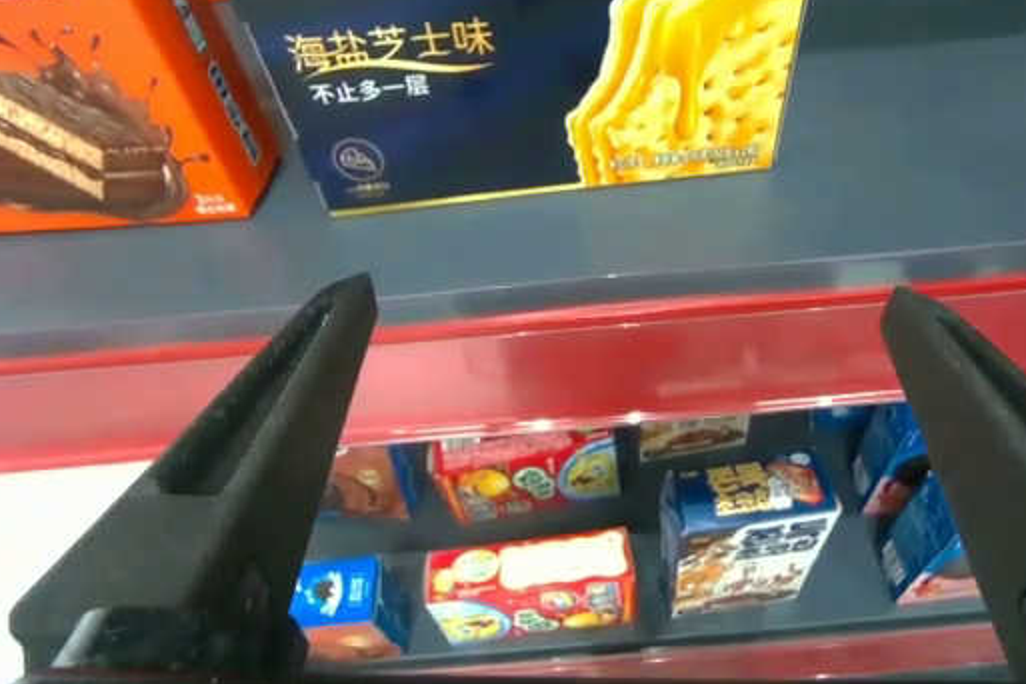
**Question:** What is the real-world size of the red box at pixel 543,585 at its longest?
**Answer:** 0.142 m

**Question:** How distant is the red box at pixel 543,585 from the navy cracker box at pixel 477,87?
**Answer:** 0.348 m

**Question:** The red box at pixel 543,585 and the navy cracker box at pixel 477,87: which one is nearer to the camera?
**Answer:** the navy cracker box

